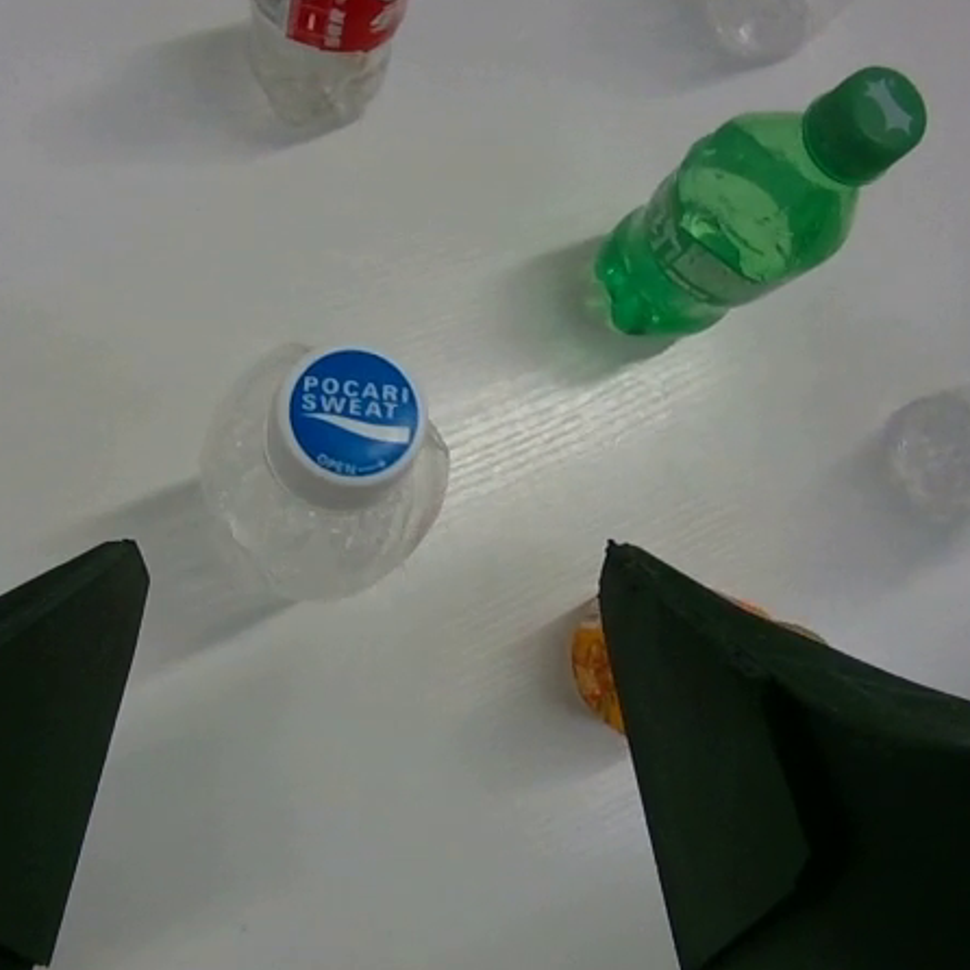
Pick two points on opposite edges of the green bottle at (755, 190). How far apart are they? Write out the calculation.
Real size: about 5.9 cm
Edge pixels: (720, 128), (801, 272)
Apparent size = sqrt((801 - 720)^2 + (272 - 128)^2) = 165 px
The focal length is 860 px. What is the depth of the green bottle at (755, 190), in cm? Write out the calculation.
Depth = focal length * real size / apparent size = 860 * 5.9 / 165 = 30.8 cm
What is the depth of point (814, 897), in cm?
7.3
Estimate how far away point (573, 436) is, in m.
0.39
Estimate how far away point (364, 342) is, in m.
0.38
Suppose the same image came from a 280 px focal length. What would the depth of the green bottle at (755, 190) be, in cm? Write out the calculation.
Depth = focal length * real size / apparent size = 280 * 5.9 / 165 = 10.0 cm
